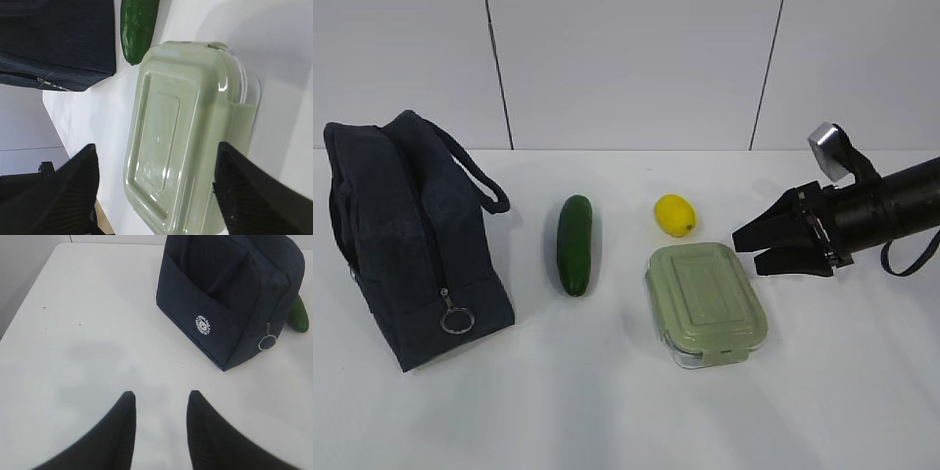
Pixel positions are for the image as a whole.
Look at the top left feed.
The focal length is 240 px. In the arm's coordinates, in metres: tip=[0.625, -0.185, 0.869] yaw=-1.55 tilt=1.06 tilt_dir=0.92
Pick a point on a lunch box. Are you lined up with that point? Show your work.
Lunch box: pixel (181, 132)
Going straight down, the gripper lands at: (263, 153)
Offset right in the picture ≈ -0.022 m
Offset up in the picture ≈ 0.014 m
Picture right, in the arm's axes = (cos(yaw), sin(yaw)) = (cos(-1.55), sin(-1.55)) = (0.021, -1.000)
Picture up, in the arm's axes = (-sin(yaw), cos(yaw)) = (1.000, 0.021)
Move = offset right × picture right + offset up × picture up = -0.022 × (0.021, -1.000) + 0.014 × (1.000, 0.021) = (0.014, 0.022) m
Goal = tip + move = (0.625, -0.185) + (0.014, 0.022) = (0.639, -0.163) m
Distance to move = √(0.014² + 0.022²) = 0.026 m
Lined up (within 0.02 m)? 0.026 ≥ 0.02, so no
